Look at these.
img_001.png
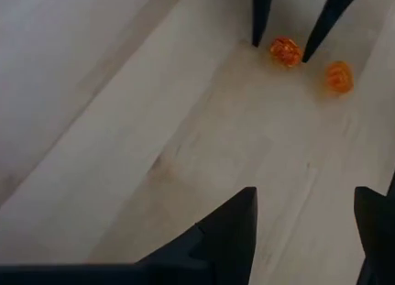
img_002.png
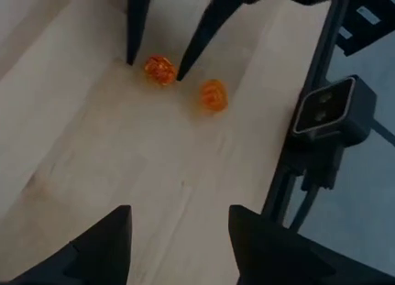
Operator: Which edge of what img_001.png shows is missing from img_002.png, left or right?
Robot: left
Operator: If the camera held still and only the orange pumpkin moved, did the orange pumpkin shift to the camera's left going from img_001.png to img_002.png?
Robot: yes
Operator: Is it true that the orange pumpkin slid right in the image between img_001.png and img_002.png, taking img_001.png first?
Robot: no
